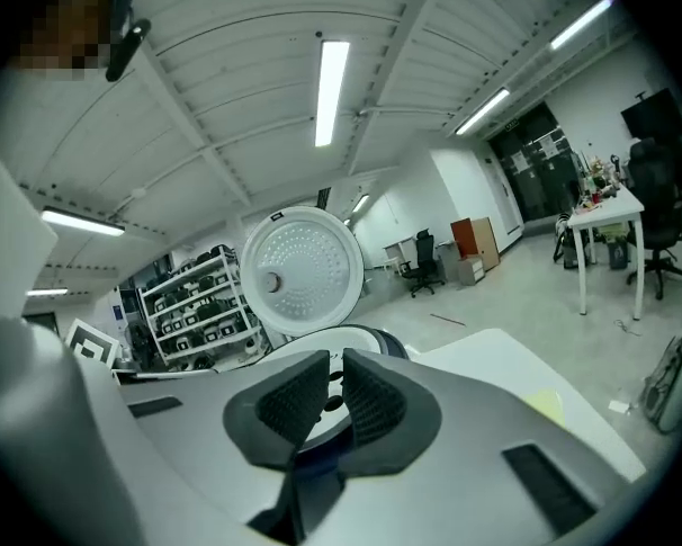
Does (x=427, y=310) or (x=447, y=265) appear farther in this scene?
(x=447, y=265)

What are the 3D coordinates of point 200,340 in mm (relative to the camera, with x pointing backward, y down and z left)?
(-2313, 1187, 2382)

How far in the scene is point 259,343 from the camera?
2425mm

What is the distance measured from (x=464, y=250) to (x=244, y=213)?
399.1cm

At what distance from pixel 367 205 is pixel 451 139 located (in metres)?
2.858

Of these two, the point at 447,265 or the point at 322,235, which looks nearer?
the point at 322,235

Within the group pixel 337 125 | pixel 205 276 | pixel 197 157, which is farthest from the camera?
pixel 205 276

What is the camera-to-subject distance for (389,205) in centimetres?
412.0

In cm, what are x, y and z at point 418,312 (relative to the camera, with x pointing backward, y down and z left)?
(-229.2, 56.9, -110.0)

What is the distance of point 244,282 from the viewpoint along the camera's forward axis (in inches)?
13.52

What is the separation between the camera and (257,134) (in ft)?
5.098

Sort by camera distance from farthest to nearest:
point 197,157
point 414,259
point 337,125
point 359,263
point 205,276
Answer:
point 414,259, point 205,276, point 337,125, point 197,157, point 359,263

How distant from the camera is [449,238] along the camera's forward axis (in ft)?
9.338

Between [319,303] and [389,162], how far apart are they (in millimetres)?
4050

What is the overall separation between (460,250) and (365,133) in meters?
2.460

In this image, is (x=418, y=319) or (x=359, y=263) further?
(x=418, y=319)

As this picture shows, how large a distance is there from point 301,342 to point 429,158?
3.540 meters

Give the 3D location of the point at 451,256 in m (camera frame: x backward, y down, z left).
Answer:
(-2.605, -0.273, -1.895)

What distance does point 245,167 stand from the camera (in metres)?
2.023

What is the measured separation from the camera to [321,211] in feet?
1.056

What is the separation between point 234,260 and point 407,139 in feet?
13.080

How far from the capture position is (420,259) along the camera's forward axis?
9.937 ft

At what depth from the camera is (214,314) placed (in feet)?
7.631
